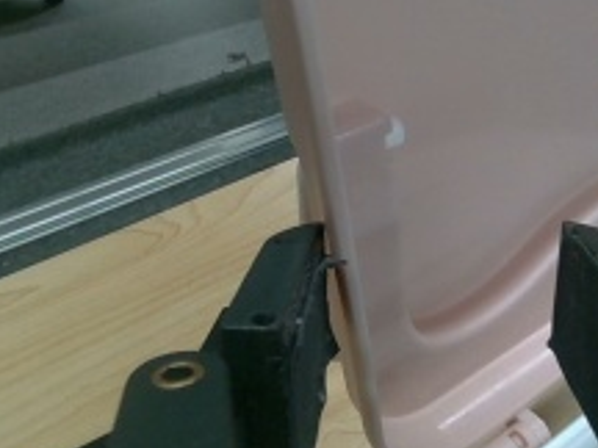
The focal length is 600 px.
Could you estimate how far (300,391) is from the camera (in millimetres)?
77

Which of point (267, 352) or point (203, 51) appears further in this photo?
point (203, 51)

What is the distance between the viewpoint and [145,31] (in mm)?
1638

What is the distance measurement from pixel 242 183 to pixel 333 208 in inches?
11.97

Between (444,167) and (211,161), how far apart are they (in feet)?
3.90

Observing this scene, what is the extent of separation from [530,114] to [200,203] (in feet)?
0.87

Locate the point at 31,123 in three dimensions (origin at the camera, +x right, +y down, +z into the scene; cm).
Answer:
(-57.2, -21.9, 139.9)

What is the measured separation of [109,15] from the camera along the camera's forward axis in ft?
5.56

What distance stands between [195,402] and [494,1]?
0.351ft

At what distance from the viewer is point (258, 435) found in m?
0.07

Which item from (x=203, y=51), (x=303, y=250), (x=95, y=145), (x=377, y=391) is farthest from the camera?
(x=203, y=51)

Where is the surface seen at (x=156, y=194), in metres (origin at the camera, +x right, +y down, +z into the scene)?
(-0.277, -0.057, 1.243)

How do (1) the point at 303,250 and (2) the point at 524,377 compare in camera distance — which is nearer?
(1) the point at 303,250

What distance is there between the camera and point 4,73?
1524mm

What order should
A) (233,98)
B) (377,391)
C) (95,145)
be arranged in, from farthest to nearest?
(233,98) → (95,145) → (377,391)

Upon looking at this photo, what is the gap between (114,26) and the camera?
5.445 feet

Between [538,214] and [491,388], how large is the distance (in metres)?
0.05

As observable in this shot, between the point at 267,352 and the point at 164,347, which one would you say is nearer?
the point at 267,352

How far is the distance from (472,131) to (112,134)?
1.31 metres

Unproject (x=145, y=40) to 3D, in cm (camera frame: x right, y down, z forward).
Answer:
(-38.5, -47.0, 161.2)

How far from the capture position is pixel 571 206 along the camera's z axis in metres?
0.17

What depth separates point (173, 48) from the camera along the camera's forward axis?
5.201 feet

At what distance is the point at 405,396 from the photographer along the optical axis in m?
0.14
